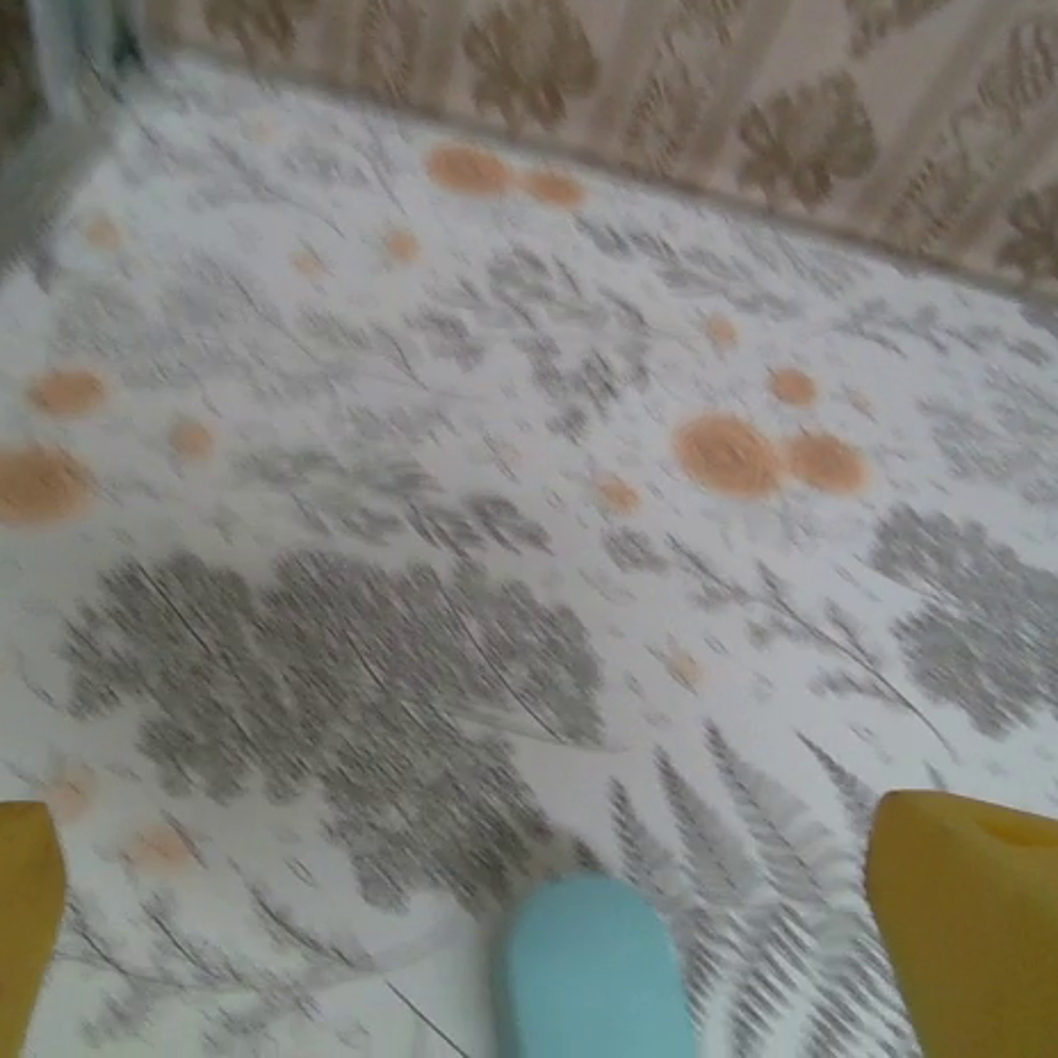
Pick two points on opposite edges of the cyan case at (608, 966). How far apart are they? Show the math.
Physical size ≈ 4.3 cm
Edges: (495, 966), (680, 966)
Size in the image = 680 − 495 = 185 px
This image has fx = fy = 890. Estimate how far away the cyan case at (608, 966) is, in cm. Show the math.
Distance from the camera = focal length × physical size ÷ size in the image = 890 × 4.3 ÷ 185 = 20.7 cm
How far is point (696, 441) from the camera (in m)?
0.34
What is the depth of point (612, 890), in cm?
21.2
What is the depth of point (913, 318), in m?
0.41
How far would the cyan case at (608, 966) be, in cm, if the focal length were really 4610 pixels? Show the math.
Distance from the camera = focal length × physical size ÷ size in the image = 4610 × 4.3 ÷ 185 = 107.2 cm
